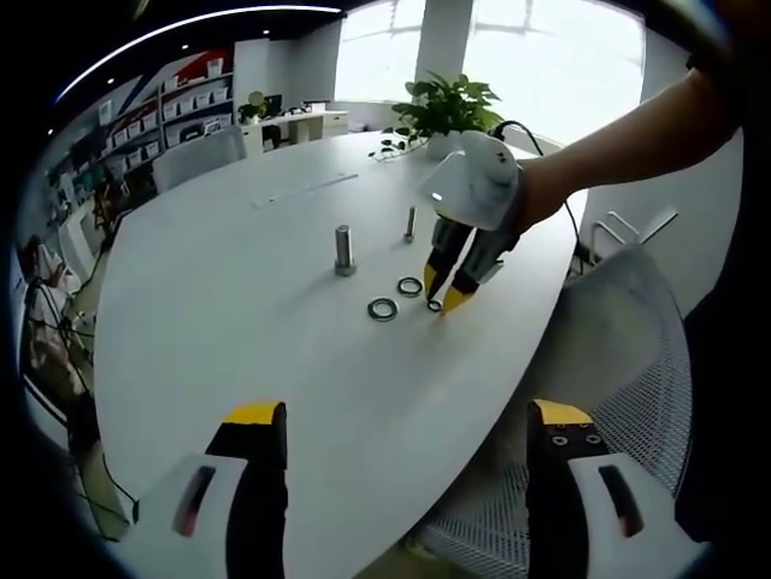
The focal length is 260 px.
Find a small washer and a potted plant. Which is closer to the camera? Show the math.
Small washer: at (376, 302), depth ≈ 30.5 cm
Potted plant: at (446, 109), depth ≈ 70.4 cm
Compare the depths: 30.5 < 70.4
Closer to the camera: small washer
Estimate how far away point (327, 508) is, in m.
0.141
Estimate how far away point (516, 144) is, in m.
1.961
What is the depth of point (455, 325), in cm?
29.2
